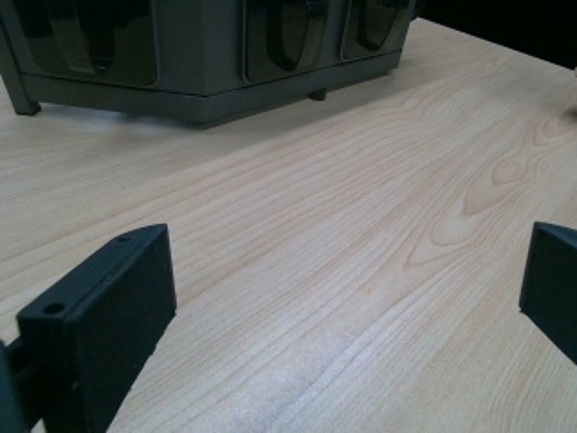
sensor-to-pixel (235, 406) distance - 0.129 m
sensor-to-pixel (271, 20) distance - 0.242 m
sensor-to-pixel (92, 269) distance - 0.071 m
